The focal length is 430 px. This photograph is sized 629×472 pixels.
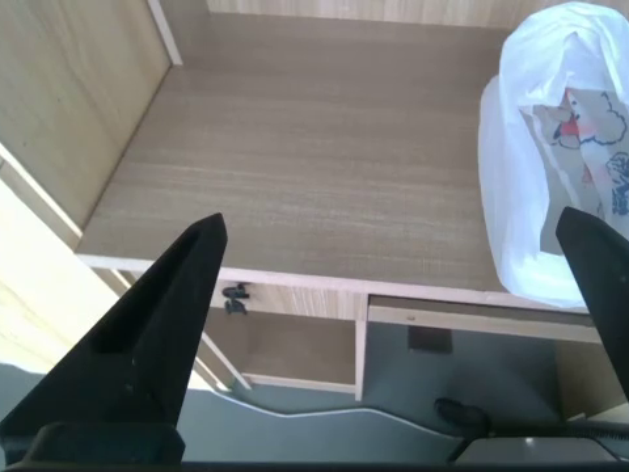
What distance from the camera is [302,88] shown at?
1.952 feet

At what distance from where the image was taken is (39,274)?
1.806 feet

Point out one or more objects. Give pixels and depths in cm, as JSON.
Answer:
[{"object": "shopping bag", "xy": [586, 144], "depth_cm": 50.3}]

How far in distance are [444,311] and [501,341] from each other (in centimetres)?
70.4

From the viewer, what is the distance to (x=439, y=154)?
518 mm

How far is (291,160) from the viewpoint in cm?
52.1

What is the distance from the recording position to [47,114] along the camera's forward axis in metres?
0.423

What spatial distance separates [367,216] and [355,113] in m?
0.166

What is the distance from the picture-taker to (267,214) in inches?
18.84

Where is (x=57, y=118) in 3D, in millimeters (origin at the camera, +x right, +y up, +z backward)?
(-247, 113, -434)

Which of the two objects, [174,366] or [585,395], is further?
[585,395]

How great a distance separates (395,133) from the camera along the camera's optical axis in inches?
21.25

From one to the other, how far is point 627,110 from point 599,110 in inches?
1.30

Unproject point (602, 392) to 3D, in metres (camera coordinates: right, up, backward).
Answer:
(0.567, -0.310, -0.807)

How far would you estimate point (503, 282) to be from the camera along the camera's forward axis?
0.387 m

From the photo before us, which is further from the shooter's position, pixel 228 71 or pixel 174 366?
pixel 228 71

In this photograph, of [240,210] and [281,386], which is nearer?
[240,210]

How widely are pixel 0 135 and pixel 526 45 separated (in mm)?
497
